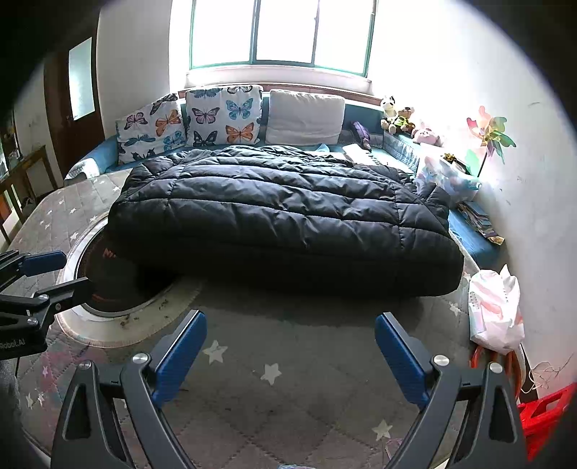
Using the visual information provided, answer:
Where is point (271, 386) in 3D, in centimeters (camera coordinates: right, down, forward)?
(-1.8, 12.5, 17.3)

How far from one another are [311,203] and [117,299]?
0.896ft

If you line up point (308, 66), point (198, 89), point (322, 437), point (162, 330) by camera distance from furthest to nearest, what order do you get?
point (308, 66) > point (198, 89) > point (162, 330) > point (322, 437)

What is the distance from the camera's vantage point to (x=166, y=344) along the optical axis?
3.01 inches

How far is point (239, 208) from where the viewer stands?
8.35 inches

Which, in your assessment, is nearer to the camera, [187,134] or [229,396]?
[229,396]

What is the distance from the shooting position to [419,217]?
22.4 centimetres

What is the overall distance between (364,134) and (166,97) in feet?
5.681

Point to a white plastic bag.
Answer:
(496, 314)

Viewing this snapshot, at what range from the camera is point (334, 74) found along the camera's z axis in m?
1.982

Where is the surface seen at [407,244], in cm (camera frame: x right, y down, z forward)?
(12.0, -0.5, 20.5)

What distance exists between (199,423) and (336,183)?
297 mm

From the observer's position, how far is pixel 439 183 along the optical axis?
1.146 metres

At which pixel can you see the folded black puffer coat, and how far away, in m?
(281,220), 0.209 m

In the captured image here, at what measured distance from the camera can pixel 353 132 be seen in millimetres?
1767

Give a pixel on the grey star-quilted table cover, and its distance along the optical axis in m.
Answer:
[273, 382], 0.176 m

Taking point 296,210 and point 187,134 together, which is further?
point 187,134

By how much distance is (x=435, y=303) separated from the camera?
248mm

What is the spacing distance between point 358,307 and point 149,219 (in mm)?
257

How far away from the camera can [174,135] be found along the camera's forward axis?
1.456 meters
